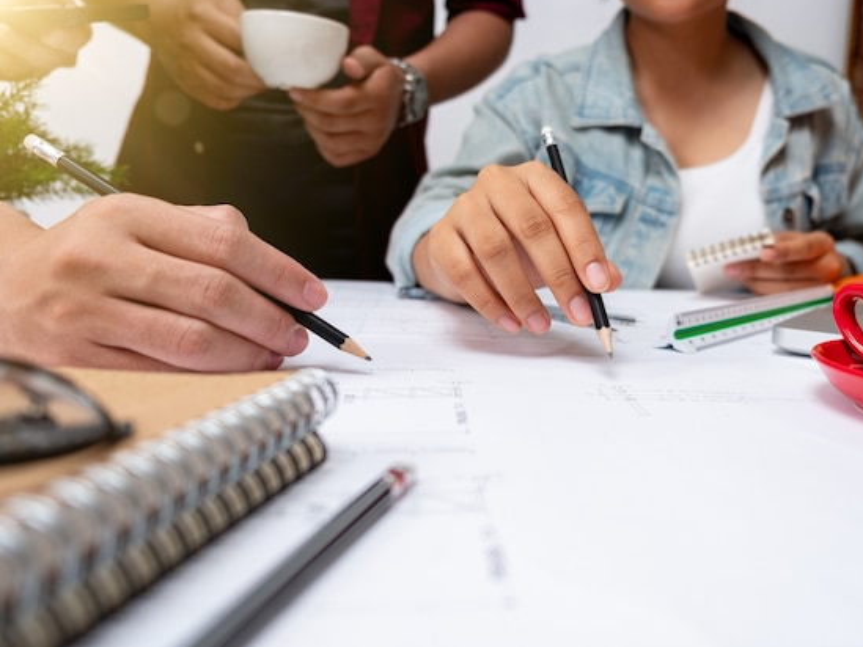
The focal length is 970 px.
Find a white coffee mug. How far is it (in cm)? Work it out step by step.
Location: (293, 47)
Edge pixels: (242, 36), (343, 57)
Apparent span = √((343 - 242)² + (57 - 36)²) = 103 px
True span ≈ 7.8 cm
Depth = focal length × true span / apparent span = 970 × 7.8 / 103 = 73.5 cm
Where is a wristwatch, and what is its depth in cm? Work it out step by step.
Location: (411, 93)
Edge pixels: (404, 60), (414, 121)
Apparent span = √((414 - 404)² + (121 - 60)²) = 62 px
True span ≈ 6.1 cm
Depth = focal length × true span / apparent span = 970 × 6.1 / 62 = 95.4 cm
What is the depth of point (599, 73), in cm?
90.4
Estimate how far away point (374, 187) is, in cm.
96.4
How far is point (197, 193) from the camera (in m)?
0.892
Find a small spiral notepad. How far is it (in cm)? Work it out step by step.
Location: (722, 256)
Edge pixels: (694, 277), (771, 231)
Apparent span = √((771 - 694)² + (277 - 231)²) = 90 px
True span ≈ 6.8 cm
Depth = focal length × true span / apparent span = 970 × 6.8 / 90 = 73.3 cm
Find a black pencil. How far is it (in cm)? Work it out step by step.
Location: (109, 187)
Edge pixels: (27, 137), (370, 360)
Apparent span = √((370 - 27)² + (360 - 137)²) = 409 px
True span ≈ 20.7 cm
Depth = focal length × true span / apparent span = 970 × 20.7 / 409 = 49.1 cm
